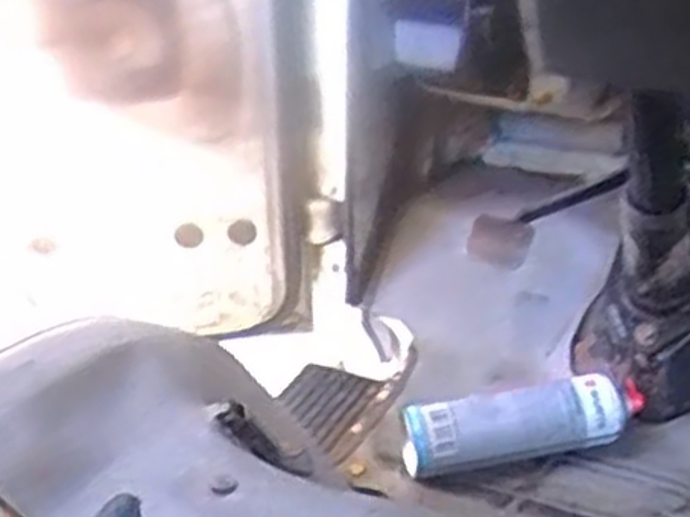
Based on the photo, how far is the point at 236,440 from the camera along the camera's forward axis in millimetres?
671

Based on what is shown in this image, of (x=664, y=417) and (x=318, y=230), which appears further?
(x=318, y=230)

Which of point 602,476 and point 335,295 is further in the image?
point 335,295

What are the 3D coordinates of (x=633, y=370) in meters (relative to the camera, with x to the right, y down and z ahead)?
(0.272, 0.106, 0.979)

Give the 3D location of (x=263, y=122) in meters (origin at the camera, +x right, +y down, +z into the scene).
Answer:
(-0.089, -0.149, 1.150)

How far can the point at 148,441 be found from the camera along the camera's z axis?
64.1cm

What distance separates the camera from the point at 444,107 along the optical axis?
3.991ft

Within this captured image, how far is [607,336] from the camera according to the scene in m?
1.02

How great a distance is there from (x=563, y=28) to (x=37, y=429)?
40.3 centimetres

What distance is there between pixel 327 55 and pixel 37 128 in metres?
0.32

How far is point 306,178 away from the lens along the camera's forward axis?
3.926 feet

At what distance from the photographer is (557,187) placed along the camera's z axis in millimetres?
1222

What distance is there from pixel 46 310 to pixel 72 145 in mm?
181

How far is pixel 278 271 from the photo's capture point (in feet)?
4.04

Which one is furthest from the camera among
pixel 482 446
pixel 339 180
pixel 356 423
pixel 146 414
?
pixel 339 180

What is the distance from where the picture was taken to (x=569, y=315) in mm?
1110

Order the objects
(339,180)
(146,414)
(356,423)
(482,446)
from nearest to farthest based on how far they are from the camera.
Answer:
1. (146,414)
2. (482,446)
3. (356,423)
4. (339,180)

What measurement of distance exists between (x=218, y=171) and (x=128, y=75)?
0.507 feet

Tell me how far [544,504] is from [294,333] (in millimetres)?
470

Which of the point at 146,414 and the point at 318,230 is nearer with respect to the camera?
the point at 146,414

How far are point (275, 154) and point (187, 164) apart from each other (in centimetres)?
9.9

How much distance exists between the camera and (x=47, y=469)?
608 millimetres

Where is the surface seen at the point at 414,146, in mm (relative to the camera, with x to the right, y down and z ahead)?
(80, -129, 1206)
